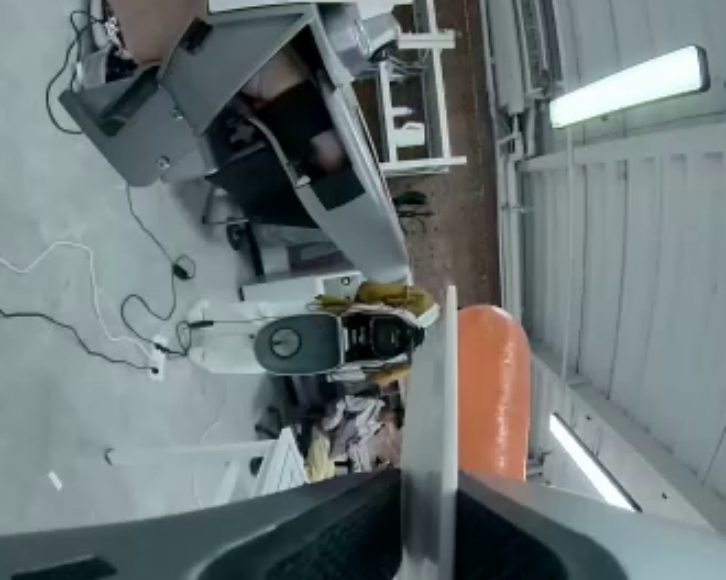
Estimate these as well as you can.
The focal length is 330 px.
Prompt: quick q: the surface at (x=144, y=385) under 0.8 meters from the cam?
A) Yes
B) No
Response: B

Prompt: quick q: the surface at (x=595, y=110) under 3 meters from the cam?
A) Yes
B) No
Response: A

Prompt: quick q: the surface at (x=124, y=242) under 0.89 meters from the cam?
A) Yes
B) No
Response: B

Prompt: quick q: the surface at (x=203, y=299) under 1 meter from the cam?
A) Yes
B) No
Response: B

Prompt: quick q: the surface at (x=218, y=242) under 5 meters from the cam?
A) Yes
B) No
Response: A

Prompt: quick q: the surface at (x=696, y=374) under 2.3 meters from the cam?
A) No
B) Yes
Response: B

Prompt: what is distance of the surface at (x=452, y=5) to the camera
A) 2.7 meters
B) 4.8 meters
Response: A

